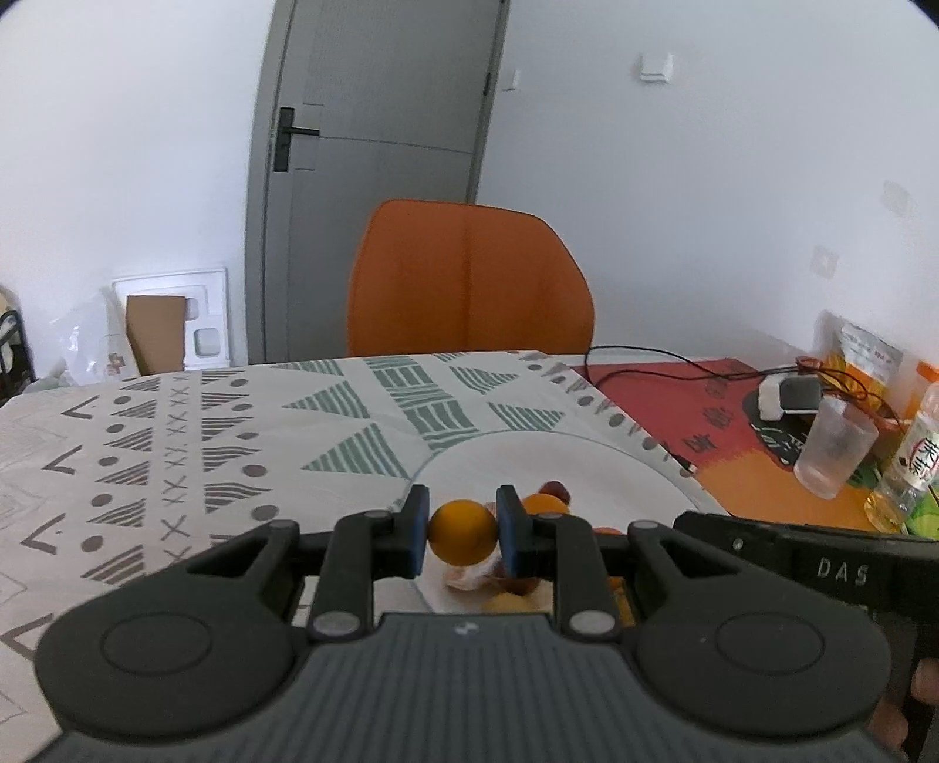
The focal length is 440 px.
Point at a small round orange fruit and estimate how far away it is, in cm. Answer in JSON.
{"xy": [461, 528], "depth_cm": 12.5}
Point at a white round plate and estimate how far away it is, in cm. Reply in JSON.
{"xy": [614, 491], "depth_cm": 30.5}
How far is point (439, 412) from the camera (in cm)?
39.4
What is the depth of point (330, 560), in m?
0.08
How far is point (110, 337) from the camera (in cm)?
107.3
